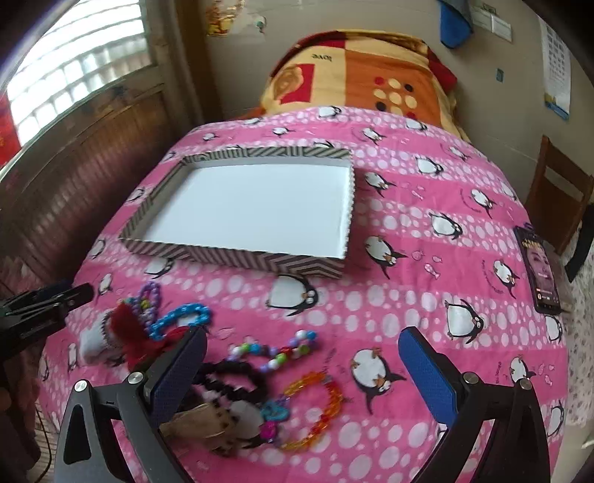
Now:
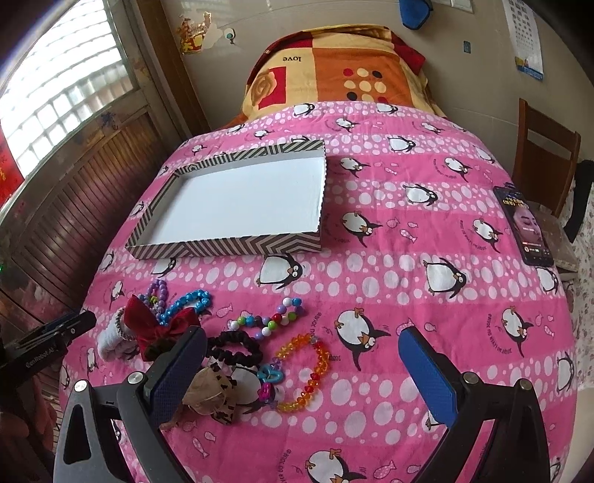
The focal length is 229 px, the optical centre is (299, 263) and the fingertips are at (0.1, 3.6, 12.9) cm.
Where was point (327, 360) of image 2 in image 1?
[339, 402]
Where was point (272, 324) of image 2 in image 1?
[282, 357]
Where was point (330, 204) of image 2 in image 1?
[352, 224]
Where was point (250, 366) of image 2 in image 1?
[254, 402]
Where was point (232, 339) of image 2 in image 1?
[235, 370]
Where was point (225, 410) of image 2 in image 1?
[223, 444]
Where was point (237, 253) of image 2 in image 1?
[245, 266]
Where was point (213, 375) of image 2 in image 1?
[213, 412]
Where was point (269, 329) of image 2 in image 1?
[278, 363]
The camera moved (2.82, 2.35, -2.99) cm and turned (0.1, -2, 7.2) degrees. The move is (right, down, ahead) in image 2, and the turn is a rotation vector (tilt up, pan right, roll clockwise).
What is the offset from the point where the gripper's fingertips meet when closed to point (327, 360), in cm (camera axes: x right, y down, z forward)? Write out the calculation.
Same point in image 1: (339, 402)
Lens distortion: too large to triangulate
Depth by eye ≈ 19.4 cm
Right of the camera ≈ 2.5 cm
Down from the camera ≈ 8.8 cm
Offset = (right, down, depth) - fingertips = (2.5, 8.8, 19.4) - (0.1, 3.6, 12.9) = (2.4, 5.2, 6.5) cm
Is that point where the fingertips would close? no
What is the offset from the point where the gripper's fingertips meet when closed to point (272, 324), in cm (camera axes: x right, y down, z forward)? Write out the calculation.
Same point in image 1: (282, 357)
Lens distortion: too large to triangulate
Depth by eye ≈ 21.5 cm
Right of the camera ≈ -2.6 cm
Down from the camera ≈ 5.9 cm
Offset = (right, down, depth) - fingertips = (-2.6, 5.9, 21.5) - (0.1, 3.6, 12.9) = (-2.7, 2.3, 8.6) cm
Is that point where the fingertips would close? no
